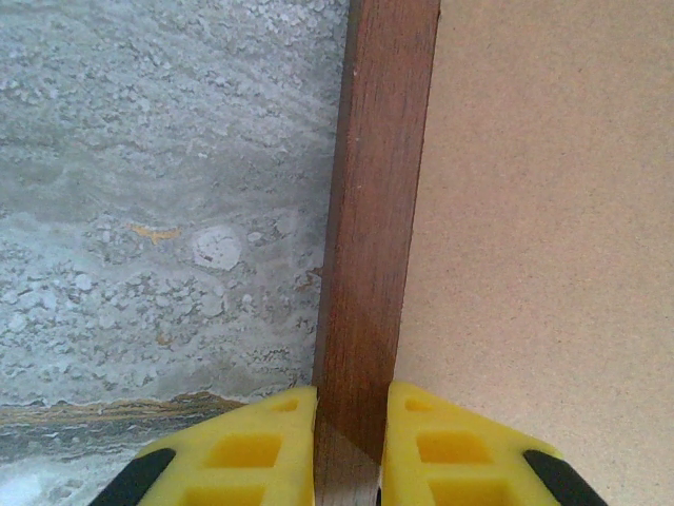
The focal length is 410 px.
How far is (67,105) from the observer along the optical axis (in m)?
0.08

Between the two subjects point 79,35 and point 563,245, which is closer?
point 79,35

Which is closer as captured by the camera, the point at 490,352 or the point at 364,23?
the point at 364,23

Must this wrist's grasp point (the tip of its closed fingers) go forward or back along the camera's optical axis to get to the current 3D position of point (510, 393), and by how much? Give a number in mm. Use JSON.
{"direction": "forward", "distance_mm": 17}

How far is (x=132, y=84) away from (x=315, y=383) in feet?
0.24

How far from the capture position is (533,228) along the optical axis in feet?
0.34

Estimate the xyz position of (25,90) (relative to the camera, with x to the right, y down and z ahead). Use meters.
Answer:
(-0.064, -0.033, 0.082)

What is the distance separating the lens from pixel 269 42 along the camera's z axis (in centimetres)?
8.8

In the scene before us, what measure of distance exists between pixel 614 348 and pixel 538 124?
6.6cm

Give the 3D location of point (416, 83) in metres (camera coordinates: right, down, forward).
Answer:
(0.015, -0.033, 0.081)

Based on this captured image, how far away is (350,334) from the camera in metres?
0.09

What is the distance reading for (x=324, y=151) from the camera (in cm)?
9.3

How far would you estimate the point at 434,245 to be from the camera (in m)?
0.10

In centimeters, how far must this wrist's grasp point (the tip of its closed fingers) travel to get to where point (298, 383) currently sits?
1.4

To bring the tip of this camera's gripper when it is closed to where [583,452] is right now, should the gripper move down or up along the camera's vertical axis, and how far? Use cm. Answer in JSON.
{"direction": "down", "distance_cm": 2.3}

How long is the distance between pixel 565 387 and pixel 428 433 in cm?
6.5

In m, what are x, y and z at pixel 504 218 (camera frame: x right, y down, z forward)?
(0.040, -0.009, 0.102)

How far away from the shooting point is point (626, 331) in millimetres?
114

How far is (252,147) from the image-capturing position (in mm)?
91

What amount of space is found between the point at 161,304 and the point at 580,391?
0.11m

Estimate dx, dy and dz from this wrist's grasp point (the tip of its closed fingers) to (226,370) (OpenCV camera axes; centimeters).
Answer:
(-2.8, -0.8, 0.4)

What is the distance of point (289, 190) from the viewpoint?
0.09 m

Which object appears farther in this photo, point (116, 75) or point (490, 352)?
point (490, 352)

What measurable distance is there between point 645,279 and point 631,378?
0.095ft

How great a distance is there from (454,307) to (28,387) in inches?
3.91
